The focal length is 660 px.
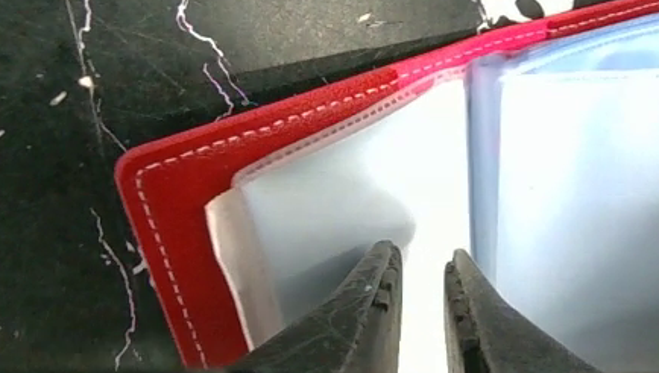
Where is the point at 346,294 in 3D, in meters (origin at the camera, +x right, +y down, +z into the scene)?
(0.003, 0.018, 0.110)

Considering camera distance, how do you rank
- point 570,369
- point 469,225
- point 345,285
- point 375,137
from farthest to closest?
point 469,225, point 375,137, point 345,285, point 570,369

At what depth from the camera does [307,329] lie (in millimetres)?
95

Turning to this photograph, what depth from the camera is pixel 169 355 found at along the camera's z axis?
0.158m

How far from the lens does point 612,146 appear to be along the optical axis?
0.144m

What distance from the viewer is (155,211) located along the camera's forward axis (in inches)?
5.12

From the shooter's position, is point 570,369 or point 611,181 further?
point 611,181

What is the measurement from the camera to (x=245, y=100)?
5.37 inches

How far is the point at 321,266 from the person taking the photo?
5.64 inches

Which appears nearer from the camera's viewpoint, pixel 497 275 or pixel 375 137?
pixel 375 137

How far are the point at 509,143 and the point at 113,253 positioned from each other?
0.088 meters

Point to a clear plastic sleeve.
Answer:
(330, 202)

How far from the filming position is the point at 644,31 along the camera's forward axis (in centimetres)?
15.1

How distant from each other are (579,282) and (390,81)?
0.072m

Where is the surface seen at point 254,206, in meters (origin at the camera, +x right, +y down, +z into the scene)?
(-0.014, 0.004, 0.131)

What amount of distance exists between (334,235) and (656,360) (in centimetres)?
9.9

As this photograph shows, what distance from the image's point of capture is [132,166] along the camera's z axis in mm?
126

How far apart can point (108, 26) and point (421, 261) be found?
0.084 meters
